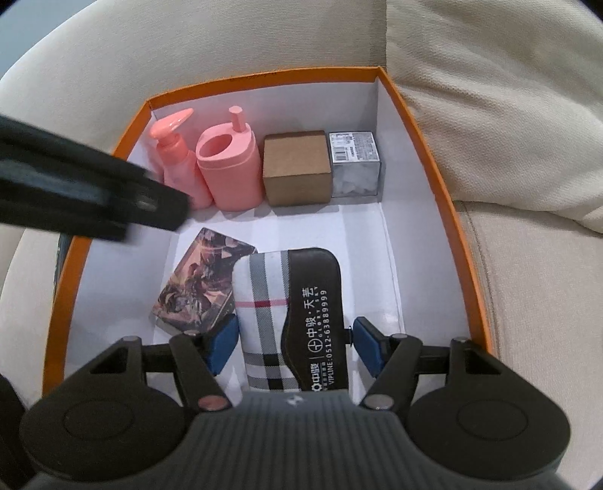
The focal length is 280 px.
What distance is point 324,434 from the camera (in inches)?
1.73

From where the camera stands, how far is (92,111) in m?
0.281

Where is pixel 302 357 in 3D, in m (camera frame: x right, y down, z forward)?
(-0.001, 0.043, 0.112)

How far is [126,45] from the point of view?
224 mm

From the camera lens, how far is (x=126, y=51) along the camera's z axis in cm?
23.0

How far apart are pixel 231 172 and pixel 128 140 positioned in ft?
0.264

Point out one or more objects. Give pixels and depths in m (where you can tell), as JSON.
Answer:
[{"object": "brown carton", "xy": [296, 170], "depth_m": 0.196}, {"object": "pink container", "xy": [228, 170], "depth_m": 0.188}, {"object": "silver box", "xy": [356, 166], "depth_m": 0.200}, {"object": "pink pump bottle", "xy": [175, 158], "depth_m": 0.183}, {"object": "orange box", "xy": [449, 211]}, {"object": "printed card box", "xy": [200, 287], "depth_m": 0.177}]

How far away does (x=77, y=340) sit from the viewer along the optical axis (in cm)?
11.1

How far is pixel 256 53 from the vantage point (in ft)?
0.808

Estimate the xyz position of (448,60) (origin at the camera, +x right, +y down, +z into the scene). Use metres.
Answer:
(0.125, -0.168, 0.178)

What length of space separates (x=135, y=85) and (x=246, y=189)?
0.242 meters

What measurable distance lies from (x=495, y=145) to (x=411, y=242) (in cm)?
13.4

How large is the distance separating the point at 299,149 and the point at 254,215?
0.064 m

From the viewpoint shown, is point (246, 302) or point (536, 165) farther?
point (536, 165)

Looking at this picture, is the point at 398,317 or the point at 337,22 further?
the point at 337,22

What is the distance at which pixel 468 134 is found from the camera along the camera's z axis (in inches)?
7.86

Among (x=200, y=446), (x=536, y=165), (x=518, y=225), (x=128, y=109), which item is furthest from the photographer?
(x=128, y=109)

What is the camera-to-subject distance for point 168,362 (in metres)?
0.081
